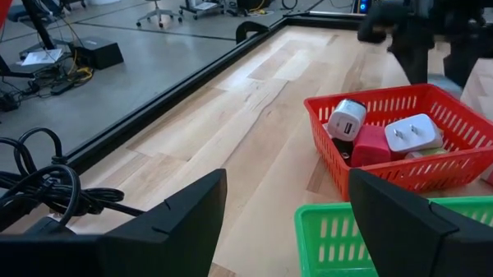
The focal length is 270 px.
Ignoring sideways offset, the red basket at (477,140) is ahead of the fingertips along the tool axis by 5 inches.
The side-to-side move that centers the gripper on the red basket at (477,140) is 7 inches right.
